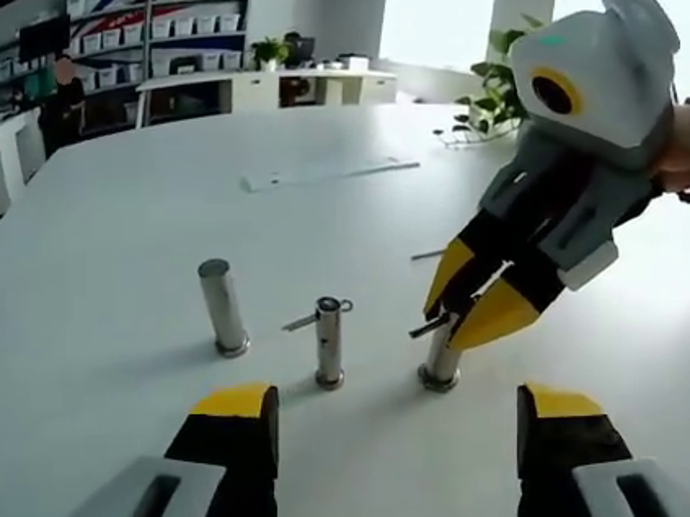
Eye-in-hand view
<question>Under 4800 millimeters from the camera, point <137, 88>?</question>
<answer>yes</answer>
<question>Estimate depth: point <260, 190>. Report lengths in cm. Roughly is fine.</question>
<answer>45 centimeters</answer>
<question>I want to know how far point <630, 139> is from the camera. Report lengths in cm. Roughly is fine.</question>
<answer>10 centimeters</answer>
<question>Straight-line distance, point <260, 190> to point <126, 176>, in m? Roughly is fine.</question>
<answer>0.27 meters</answer>
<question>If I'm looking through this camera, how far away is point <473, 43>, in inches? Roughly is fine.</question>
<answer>106 inches</answer>
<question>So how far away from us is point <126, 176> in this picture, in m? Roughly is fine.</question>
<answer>0.49 meters</answer>
